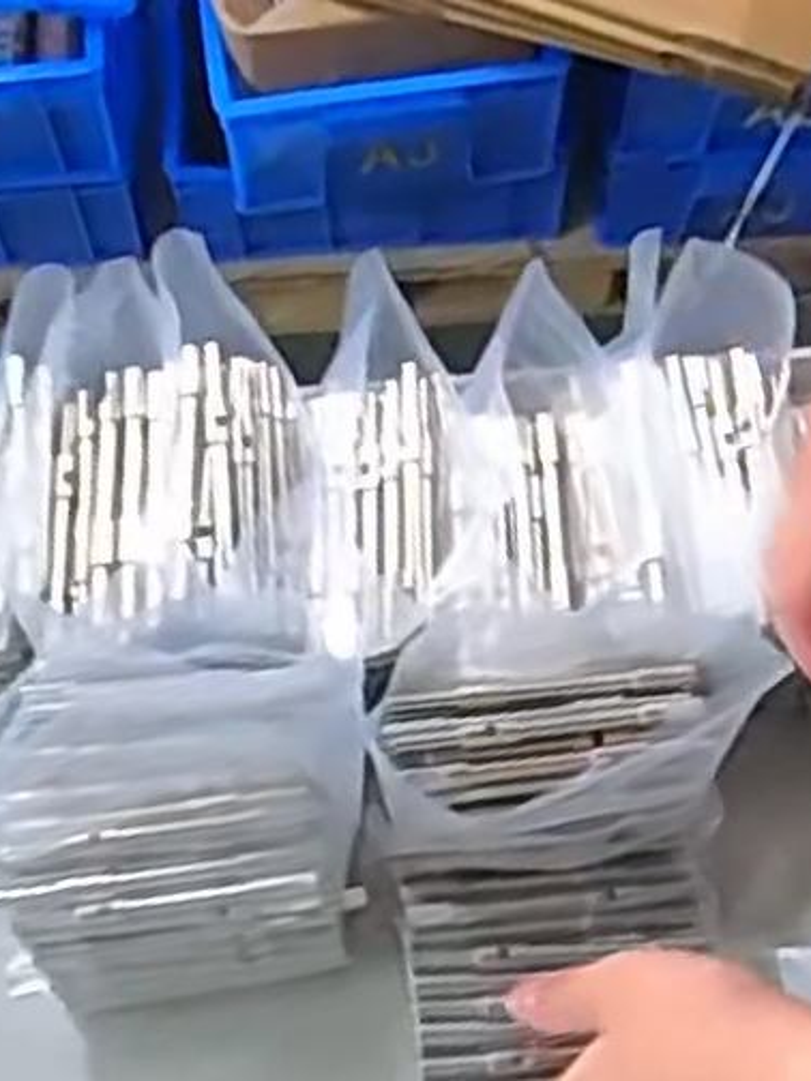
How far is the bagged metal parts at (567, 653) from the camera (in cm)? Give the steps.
Edges: (371, 714), (774, 687)
Actual span ≈ 14.9 cm
Span in the image = √((774 − 371)² + (714 − 687)²) = 404 px
Focal length ≈ 1510 px
Depth = focal length × actual span ÷ span in the image = 1510 × 14.9 ÷ 404 = 55.7 cm
